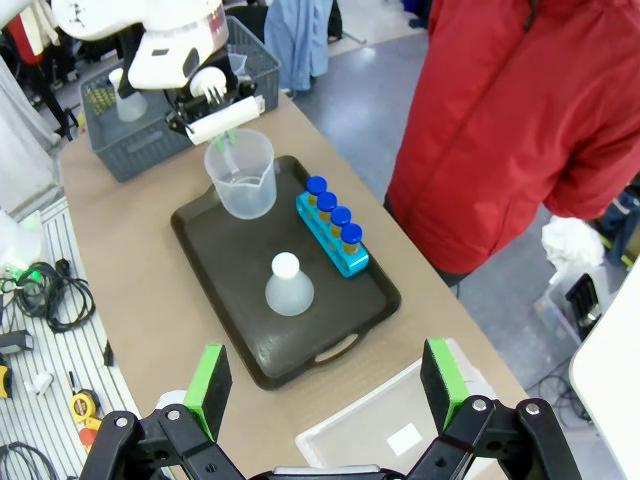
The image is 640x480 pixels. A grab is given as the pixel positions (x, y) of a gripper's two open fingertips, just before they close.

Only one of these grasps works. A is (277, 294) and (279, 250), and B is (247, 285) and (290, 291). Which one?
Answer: A

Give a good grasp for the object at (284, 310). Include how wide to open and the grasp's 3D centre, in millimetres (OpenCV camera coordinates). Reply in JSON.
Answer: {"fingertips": [[260, 276], [312, 278]], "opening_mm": 76, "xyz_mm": [-50, 44, 527]}

